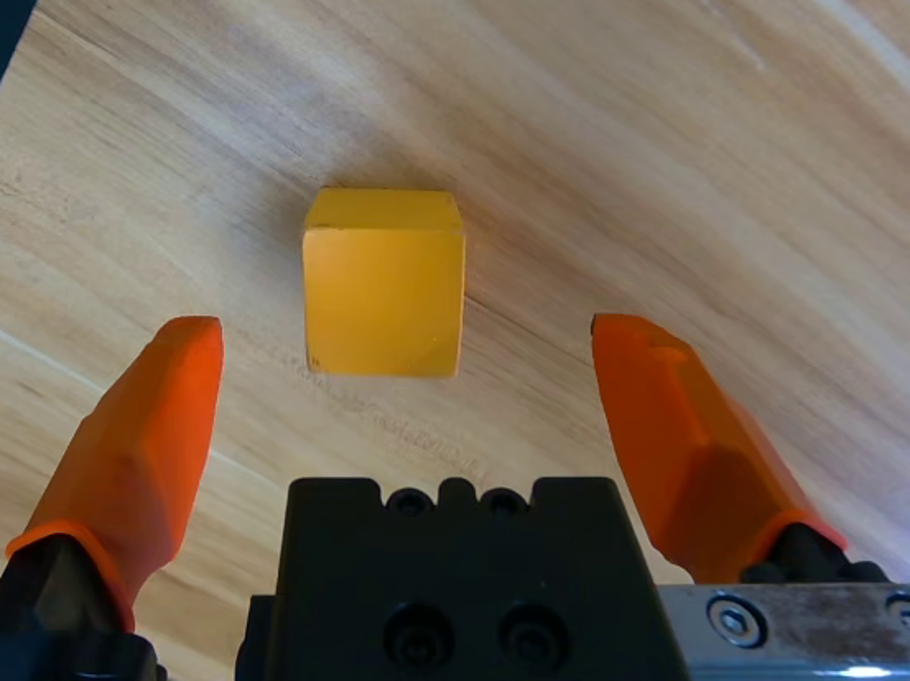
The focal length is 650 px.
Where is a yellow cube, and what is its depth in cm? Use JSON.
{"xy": [384, 278], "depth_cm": 15.4}
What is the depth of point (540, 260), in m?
0.195
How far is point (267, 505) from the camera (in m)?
0.232
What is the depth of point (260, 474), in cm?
22.7
